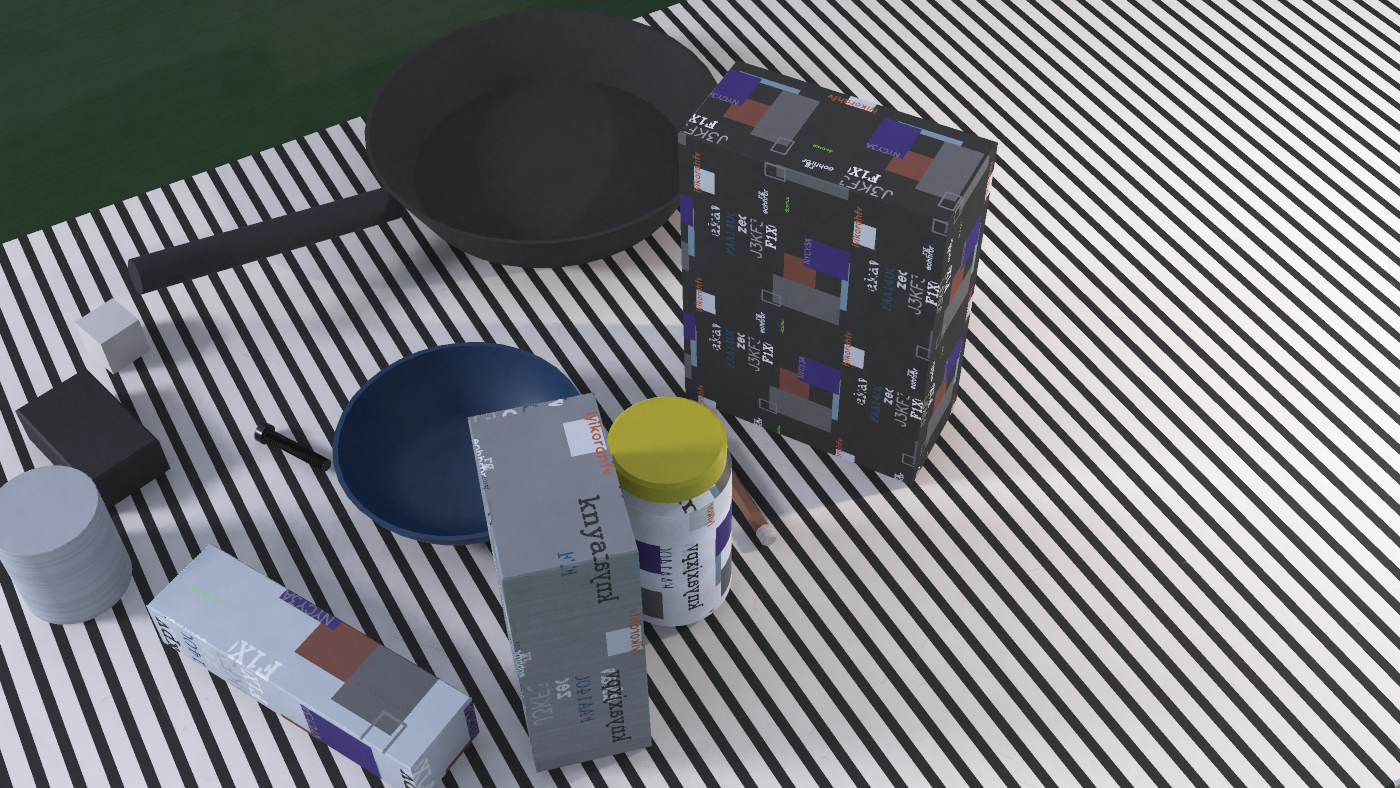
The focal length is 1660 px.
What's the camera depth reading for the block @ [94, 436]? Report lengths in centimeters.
Estimated at 94.9 cm.
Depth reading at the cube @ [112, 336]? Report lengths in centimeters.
Approximately 100.2 cm.
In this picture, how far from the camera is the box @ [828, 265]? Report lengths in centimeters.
Around 85.8 cm.
